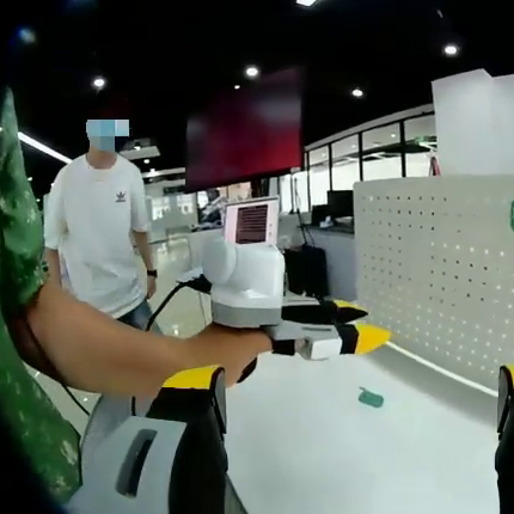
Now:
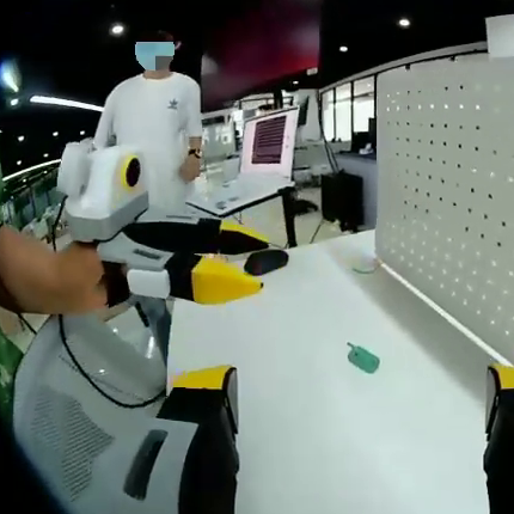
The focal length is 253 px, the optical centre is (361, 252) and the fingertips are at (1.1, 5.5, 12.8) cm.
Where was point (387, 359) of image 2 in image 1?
[388, 397]
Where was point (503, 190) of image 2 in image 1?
[453, 268]
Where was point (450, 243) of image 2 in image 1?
[419, 308]
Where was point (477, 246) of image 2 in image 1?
[439, 308]
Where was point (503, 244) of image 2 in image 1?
[456, 304]
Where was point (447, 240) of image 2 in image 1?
[417, 307]
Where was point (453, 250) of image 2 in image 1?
[422, 313]
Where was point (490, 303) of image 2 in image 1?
[454, 344]
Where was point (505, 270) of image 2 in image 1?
[460, 321]
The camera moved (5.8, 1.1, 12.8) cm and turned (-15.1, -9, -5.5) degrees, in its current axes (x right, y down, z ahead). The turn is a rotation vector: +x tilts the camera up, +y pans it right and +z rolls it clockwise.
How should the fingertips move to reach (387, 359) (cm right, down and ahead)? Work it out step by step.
Match in image 1: (388, 397)
Lens distortion: too large to triangulate
Estimated depth ≈ 30.9 cm
Right of the camera ≈ 3.3 cm
Down from the camera ≈ 14.0 cm
Offset = (right, down, depth) − fingertips = (3.3, 14.0, 30.9) − (1.1, 5.5, 12.8) = (2.2, 8.5, 18.1) cm
Between the fingers? no
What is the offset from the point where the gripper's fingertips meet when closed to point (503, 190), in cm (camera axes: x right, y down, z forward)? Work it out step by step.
Match in image 1: (453, 268)
Lens distortion: too large to triangulate
Estimated depth ≈ 24.1 cm
Right of the camera ≈ 15.7 cm
Down from the camera ≈ -6.9 cm
Offset = (right, down, depth) − fingertips = (15.7, -6.9, 24.1) − (1.1, 5.5, 12.8) = (14.6, -12.4, 11.3) cm
Between the fingers? no
